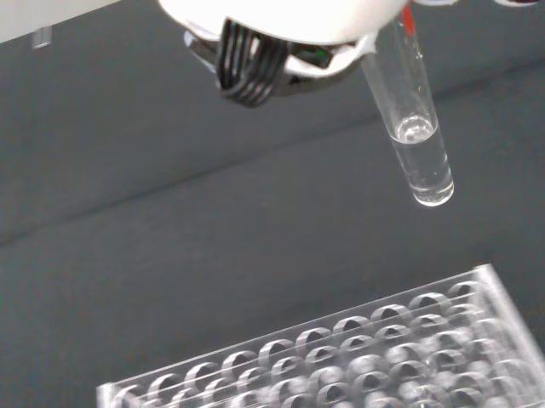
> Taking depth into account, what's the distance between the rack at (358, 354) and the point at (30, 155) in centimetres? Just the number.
40.1
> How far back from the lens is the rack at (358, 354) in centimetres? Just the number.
36.9
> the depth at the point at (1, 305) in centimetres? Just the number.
45.8
